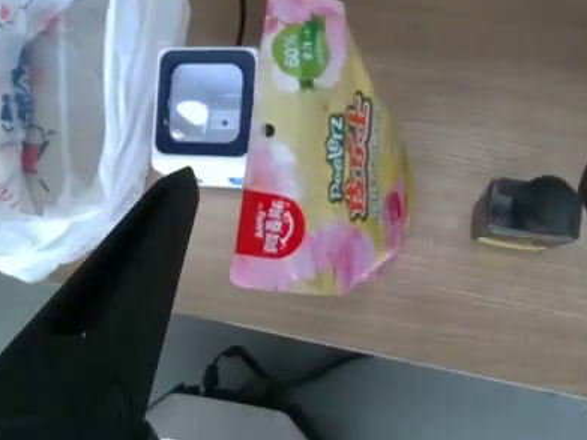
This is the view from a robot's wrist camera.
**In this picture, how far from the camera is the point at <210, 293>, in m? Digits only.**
0.442

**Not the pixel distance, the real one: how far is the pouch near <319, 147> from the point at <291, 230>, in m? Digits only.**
0.052

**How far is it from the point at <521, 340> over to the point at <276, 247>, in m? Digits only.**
0.244

